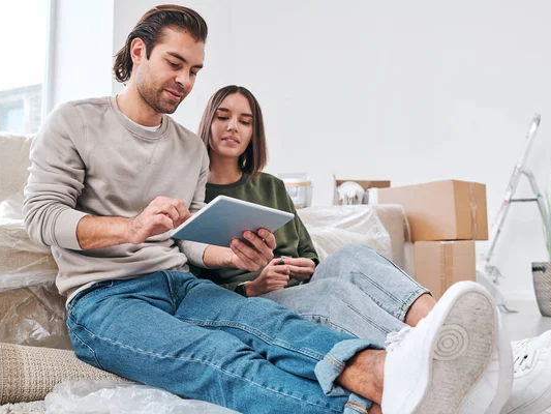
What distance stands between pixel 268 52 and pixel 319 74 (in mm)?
410

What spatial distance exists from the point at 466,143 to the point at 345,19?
1193mm

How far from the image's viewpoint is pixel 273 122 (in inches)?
167

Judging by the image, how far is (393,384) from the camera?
765mm

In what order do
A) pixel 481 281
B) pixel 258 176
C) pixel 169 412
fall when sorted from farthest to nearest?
pixel 481 281
pixel 258 176
pixel 169 412

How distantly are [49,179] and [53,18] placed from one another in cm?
217

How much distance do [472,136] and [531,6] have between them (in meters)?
0.82

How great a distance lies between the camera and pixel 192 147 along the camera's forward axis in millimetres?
1383

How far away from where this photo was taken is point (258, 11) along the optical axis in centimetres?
432

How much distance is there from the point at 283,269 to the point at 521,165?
2.59m

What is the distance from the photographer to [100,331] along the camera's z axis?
41.4 inches

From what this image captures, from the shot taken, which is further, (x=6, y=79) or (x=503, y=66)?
(x=503, y=66)

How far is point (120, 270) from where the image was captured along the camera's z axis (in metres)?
1.16

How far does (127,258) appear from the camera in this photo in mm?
1179

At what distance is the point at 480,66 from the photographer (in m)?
3.76

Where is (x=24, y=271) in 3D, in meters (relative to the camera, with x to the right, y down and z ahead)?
(-0.51, 0.13, 1.26)

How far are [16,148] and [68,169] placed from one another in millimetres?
588

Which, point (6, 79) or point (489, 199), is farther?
point (489, 199)

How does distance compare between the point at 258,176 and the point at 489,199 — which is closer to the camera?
the point at 258,176

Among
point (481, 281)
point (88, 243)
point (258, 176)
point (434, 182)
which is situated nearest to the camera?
point (88, 243)

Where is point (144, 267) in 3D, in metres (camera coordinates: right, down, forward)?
(-0.25, 0.12, 1.19)

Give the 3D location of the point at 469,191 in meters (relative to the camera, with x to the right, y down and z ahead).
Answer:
(0.80, -0.06, 2.54)

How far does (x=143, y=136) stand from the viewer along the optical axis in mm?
1270
